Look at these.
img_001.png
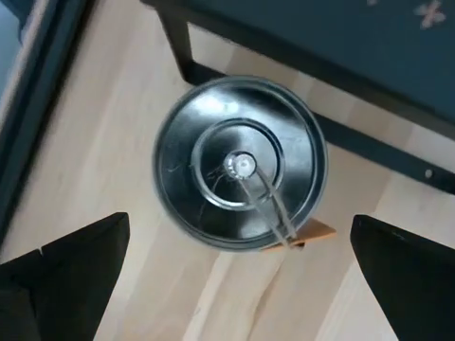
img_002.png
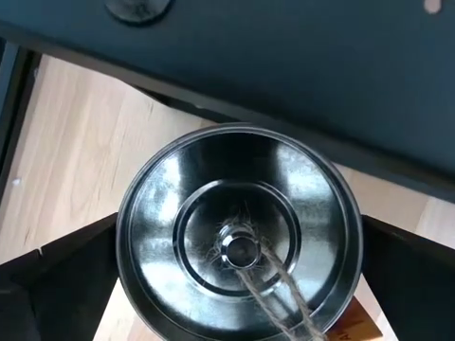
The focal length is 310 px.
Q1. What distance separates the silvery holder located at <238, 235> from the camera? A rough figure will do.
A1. 9 cm

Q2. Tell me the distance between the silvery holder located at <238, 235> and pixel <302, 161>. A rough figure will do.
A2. 3 cm

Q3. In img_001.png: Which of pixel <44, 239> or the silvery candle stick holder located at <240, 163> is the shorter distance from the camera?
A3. The silvery candle stick holder located at <240, 163>

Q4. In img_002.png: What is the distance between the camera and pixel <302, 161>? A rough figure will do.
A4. 9 cm

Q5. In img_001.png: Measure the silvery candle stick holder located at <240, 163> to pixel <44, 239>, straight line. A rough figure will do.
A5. 17 cm

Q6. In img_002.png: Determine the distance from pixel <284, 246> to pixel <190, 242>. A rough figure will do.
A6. 3 cm

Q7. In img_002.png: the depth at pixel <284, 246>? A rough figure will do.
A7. 10 cm

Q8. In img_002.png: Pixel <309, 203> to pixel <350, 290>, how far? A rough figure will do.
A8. 3 cm

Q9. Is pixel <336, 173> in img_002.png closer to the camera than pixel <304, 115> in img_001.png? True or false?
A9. True

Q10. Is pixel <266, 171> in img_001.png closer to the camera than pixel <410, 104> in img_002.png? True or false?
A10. False

